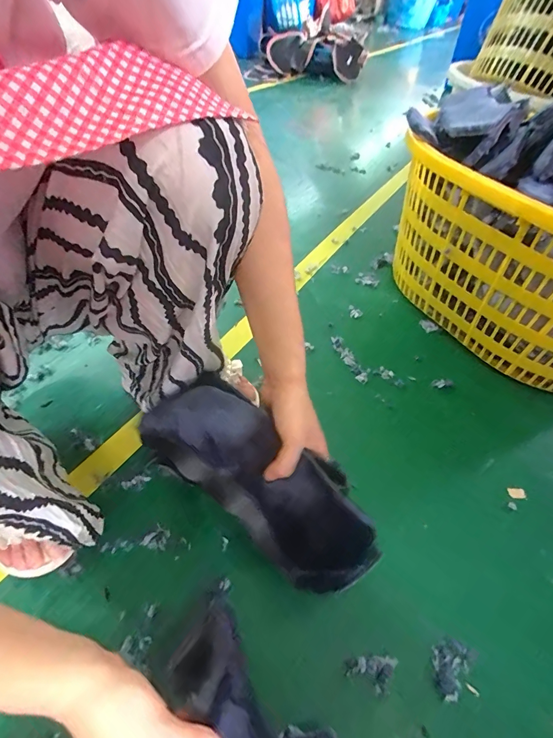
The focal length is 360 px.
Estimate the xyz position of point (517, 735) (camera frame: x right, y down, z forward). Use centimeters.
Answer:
(23.9, 36.4, 36.2)

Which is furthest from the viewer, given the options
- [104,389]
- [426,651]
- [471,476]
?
[104,389]

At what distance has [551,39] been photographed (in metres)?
0.820

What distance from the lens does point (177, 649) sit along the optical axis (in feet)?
1.244

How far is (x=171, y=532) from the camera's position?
45.9 centimetres

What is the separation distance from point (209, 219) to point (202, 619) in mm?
409

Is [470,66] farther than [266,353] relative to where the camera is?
Yes

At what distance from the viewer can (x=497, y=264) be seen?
22.96 inches

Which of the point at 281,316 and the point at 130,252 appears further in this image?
the point at 281,316

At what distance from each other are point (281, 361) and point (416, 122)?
0.515m

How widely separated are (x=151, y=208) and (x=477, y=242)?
543 mm

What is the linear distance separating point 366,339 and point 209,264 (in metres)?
0.524

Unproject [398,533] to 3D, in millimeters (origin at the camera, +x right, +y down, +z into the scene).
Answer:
(161, 218, 484)

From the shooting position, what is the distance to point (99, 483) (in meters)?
0.496

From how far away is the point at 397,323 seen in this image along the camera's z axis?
771 mm

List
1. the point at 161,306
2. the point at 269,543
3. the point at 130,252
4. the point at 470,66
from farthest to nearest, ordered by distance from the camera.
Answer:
the point at 470,66 → the point at 269,543 → the point at 161,306 → the point at 130,252

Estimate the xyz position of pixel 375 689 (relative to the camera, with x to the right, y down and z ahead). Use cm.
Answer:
(10.2, 33.0, 37.5)

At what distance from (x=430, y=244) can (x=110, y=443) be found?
2.094 ft

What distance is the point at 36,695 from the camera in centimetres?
23.5

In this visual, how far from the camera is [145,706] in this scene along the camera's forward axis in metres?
0.257

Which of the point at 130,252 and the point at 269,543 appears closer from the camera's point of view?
the point at 130,252

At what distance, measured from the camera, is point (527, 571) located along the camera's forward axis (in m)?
0.462

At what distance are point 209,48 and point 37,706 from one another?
1.414 ft
